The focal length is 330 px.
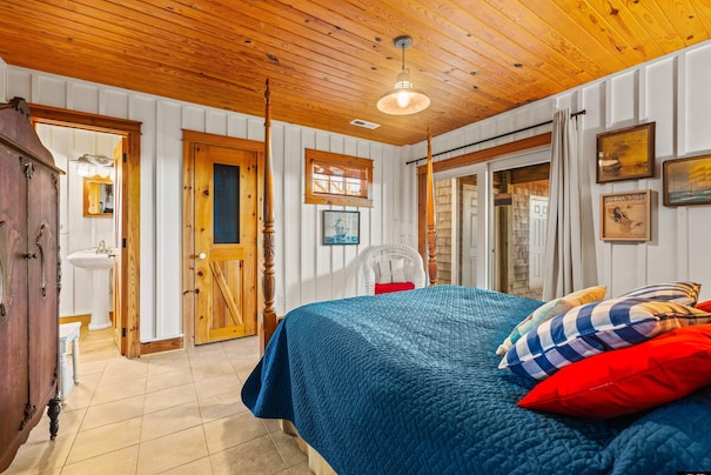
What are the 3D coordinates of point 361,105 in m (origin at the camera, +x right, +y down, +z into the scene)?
(0.06, -1.39, 3.46)

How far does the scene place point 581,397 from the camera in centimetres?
77

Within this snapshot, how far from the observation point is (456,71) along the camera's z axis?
2693mm

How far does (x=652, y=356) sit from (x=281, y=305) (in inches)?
144

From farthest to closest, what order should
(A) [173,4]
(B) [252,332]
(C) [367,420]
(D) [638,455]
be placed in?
(B) [252,332] > (A) [173,4] > (C) [367,420] > (D) [638,455]

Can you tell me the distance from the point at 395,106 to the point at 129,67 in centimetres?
219

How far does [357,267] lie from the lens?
4.58 meters

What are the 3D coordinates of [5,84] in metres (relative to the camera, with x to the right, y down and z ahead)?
(-2.80, -1.23, 2.68)

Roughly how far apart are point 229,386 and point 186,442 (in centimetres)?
70

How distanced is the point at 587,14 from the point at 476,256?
2557mm

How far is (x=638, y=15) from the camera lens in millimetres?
2013

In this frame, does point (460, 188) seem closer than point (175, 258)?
No

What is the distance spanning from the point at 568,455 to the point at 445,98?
3151mm

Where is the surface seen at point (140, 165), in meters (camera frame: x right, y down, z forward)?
(-2.08, -0.70, 3.21)

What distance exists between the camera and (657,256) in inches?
97.7

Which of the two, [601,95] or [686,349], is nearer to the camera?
[686,349]

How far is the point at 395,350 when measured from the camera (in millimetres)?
1250

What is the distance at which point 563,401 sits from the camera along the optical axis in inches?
31.5

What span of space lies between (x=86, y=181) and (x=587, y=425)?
5573 millimetres

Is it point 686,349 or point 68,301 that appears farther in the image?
point 68,301

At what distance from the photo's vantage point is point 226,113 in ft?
12.0

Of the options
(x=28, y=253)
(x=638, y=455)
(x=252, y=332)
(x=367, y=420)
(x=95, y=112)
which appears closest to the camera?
(x=638, y=455)

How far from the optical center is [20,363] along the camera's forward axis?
149cm
